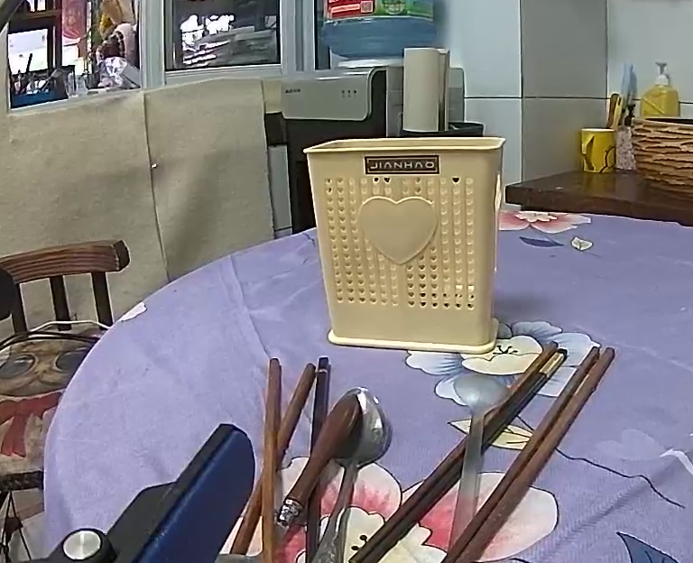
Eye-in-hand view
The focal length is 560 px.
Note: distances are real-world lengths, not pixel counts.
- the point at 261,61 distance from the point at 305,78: 8 inches
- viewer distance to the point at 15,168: 38 inches
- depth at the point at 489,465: 11 inches
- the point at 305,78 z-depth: 47 inches
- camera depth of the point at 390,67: 42 inches
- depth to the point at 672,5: 43 inches
